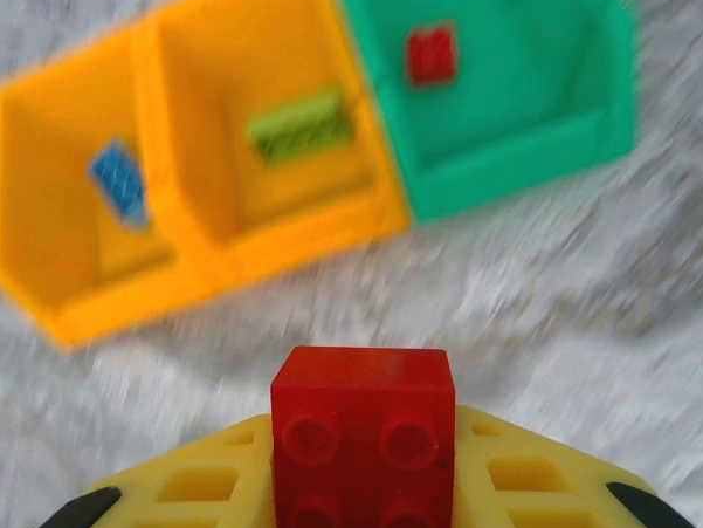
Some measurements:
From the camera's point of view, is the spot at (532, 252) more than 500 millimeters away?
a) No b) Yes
a
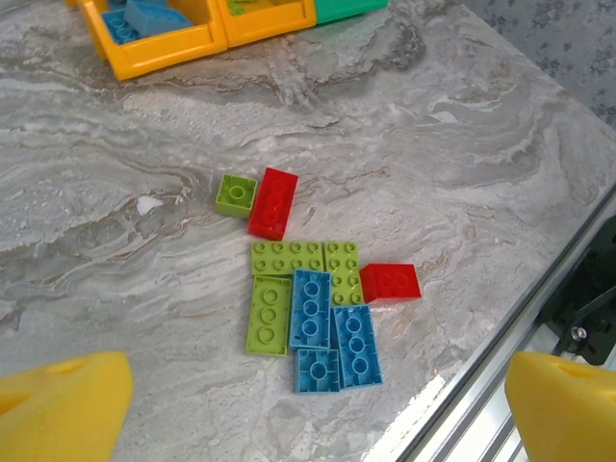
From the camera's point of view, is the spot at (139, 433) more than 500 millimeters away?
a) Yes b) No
b
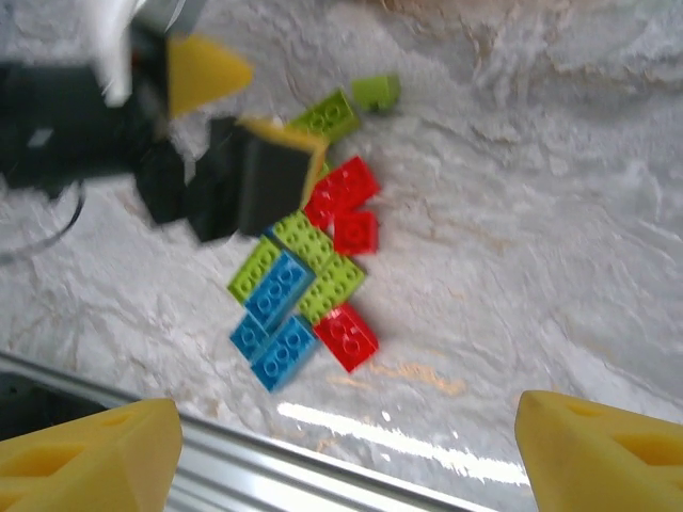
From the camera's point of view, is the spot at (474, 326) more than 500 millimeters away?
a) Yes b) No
b
